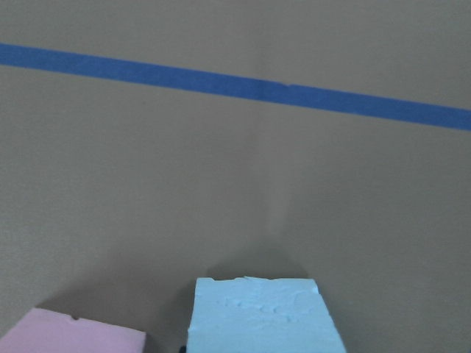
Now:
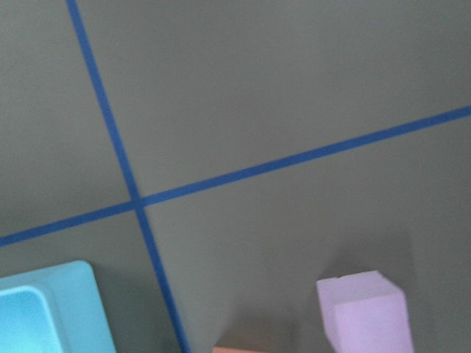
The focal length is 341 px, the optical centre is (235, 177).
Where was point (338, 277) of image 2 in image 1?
[83, 316]
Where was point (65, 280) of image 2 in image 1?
out of view
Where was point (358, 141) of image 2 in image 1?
[216, 85]
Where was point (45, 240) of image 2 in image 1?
out of view
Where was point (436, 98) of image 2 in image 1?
[401, 67]
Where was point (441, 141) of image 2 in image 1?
[372, 155]
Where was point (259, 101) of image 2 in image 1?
out of view
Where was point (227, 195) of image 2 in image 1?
out of view
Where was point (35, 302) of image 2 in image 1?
out of view
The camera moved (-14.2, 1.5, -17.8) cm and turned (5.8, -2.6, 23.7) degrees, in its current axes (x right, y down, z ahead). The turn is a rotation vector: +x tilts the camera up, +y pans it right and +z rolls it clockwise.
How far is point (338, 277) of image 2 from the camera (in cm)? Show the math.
In image 1: (83, 316)
Lens distortion: small
Corrected for the turn = (83, 316) rotated by (-5.8, 2.6, -23.7) degrees = (171, 404)
Shift in x = 171 − 338 = -167 px
Pixels from centre = 171 − 235 = -64 px
Depth = (focal length × move right − pixels from centre × move ahead) ÷ shift = (341 × (-14.2) − (-64) × (-17.8)) ÷ (-167) = (-4842.2 − 1139.2) ÷ (-167) = -5981.4 ÷ (-167) = 35.8 cm
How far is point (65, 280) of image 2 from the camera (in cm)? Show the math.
In image 1: out of view, so can't triangulate
Depth by eye ≈ 29.6 cm
